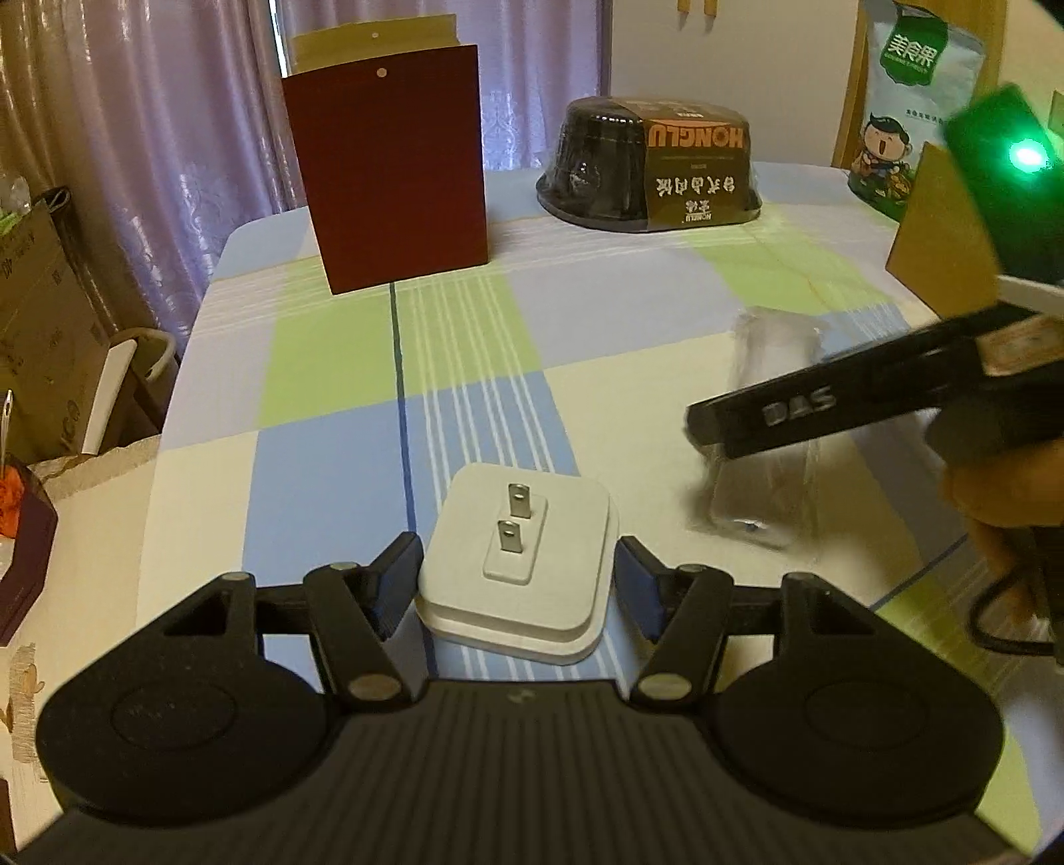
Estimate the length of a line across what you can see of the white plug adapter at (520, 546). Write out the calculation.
Physical size ≈ 5.8 cm
Opposite edges: (504, 652), (532, 471)
Size in the image = √((532 − 504)² + (652 − 471)²) = 183 px
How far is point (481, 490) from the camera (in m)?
0.157
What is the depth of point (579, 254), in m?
0.322
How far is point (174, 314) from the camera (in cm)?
115.6
